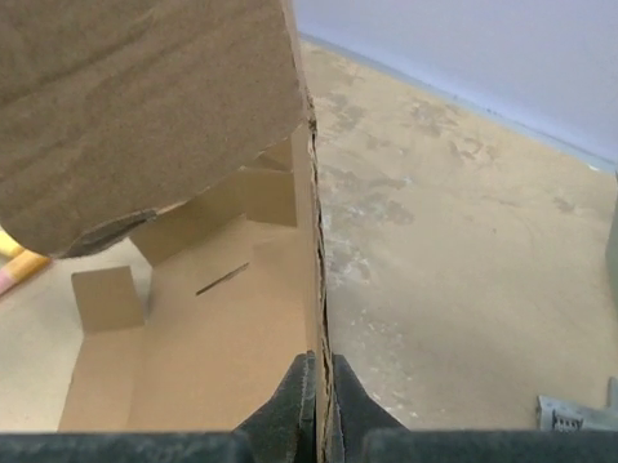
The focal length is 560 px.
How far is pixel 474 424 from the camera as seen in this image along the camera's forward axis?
16.13 inches

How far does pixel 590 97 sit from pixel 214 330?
45.0 centimetres

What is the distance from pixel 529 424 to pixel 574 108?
1.189 ft

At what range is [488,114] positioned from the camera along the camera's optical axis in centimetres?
66.4

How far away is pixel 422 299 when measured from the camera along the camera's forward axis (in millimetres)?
493

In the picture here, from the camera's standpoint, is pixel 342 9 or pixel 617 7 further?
pixel 342 9

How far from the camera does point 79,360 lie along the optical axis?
49.7 centimetres

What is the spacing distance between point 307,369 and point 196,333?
0.377m

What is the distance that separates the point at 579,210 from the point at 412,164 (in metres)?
0.179

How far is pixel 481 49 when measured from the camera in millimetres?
651

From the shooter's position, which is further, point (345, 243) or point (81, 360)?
point (345, 243)

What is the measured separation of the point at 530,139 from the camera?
621 mm

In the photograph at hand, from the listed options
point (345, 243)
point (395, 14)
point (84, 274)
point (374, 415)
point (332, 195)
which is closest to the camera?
point (374, 415)

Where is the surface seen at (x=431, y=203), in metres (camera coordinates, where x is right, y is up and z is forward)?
(0.126, 0.029, 0.573)

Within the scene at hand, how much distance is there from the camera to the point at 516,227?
21.08 inches

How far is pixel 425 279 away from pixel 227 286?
17.8cm

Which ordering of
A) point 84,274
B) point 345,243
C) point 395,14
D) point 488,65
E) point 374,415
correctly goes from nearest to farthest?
point 374,415 → point 84,274 → point 345,243 → point 488,65 → point 395,14

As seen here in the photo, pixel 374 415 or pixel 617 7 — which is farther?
pixel 617 7

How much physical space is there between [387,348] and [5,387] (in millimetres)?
333

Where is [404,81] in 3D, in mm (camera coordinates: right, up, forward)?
(125, 195, 733)

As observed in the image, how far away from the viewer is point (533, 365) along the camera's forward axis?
435mm

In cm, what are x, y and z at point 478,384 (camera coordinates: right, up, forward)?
(13.3, -12.0, 43.1)

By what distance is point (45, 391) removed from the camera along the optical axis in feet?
1.583
